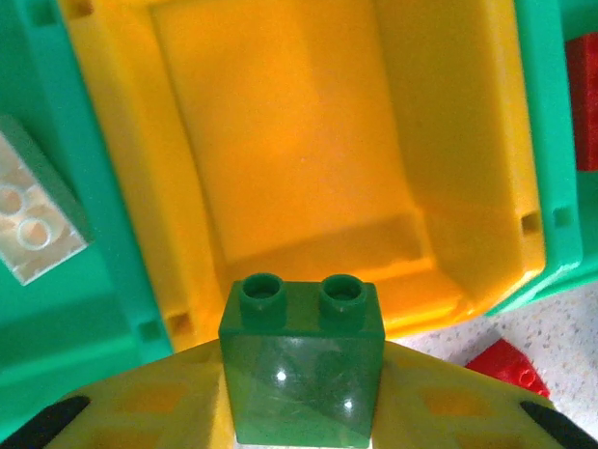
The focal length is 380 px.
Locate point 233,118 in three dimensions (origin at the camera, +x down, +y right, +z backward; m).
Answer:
(-0.049, -0.030, -0.174)

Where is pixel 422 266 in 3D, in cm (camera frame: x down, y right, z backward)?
(2.0, 6.1, -18.6)

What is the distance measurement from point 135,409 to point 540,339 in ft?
0.770

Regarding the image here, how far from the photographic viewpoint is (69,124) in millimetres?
97

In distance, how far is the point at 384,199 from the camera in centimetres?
18.9

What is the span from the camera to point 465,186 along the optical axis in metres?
0.139

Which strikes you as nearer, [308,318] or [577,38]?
[308,318]

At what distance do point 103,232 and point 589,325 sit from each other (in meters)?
0.265

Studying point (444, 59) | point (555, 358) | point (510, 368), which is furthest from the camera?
point (555, 358)

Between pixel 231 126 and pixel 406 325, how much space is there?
0.122 metres

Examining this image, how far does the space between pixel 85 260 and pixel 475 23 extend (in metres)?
0.185

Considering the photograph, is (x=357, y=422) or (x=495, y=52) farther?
(x=495, y=52)

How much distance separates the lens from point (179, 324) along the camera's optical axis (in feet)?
0.360

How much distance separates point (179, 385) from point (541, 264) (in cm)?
11.5

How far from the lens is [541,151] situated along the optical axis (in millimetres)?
113

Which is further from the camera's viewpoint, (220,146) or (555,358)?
(555,358)

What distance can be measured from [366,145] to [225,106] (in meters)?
0.069

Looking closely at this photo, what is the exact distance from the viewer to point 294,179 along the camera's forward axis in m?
0.182

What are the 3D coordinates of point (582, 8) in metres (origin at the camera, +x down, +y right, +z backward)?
(-0.106, 0.139, -0.184)

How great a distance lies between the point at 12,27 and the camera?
0.497 ft

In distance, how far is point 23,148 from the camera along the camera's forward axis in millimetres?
151

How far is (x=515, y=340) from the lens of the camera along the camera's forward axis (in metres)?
0.219

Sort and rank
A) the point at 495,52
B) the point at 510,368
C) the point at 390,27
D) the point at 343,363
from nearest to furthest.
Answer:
the point at 343,363 → the point at 495,52 → the point at 390,27 → the point at 510,368
